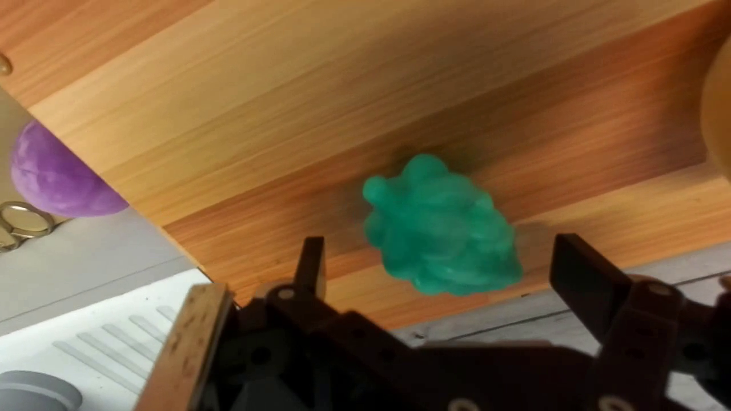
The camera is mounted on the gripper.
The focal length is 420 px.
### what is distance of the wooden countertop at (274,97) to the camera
~136 mm

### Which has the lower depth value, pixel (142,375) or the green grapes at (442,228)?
the green grapes at (442,228)

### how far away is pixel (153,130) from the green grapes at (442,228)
~103 mm

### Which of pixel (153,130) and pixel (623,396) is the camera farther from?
pixel (153,130)

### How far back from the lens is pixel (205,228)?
~173 mm

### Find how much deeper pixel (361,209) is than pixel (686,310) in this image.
~52 mm

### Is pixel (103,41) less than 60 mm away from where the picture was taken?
nope

